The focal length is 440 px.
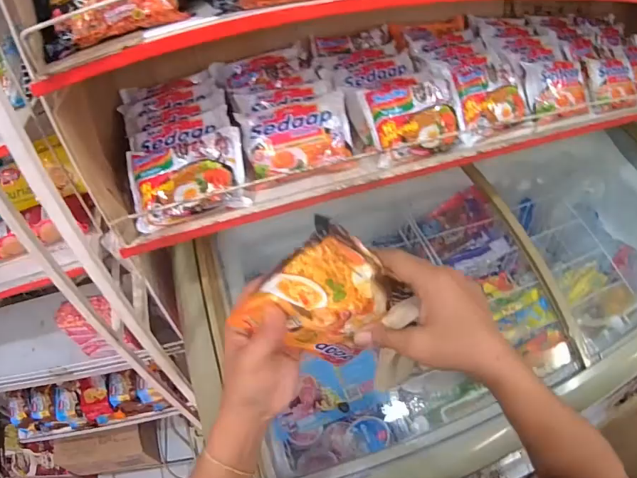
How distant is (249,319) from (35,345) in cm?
83.7

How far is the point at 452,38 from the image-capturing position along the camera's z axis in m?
0.69

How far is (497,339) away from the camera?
298 millimetres

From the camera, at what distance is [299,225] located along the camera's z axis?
0.92 meters

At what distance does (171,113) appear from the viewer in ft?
1.93

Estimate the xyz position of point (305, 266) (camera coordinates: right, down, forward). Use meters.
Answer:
(-0.009, 0.020, 0.311)

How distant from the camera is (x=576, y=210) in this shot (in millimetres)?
971

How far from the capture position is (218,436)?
332 mm

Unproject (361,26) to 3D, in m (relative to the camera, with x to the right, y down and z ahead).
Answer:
(0.077, -0.359, 0.678)

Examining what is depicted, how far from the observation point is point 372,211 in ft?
3.26

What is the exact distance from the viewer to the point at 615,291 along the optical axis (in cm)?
85.6

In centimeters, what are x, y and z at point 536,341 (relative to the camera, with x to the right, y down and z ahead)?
(45.3, 21.3, 81.0)

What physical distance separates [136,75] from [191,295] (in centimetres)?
36.5

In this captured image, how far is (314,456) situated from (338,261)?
2.116 feet

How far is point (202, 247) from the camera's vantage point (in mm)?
728
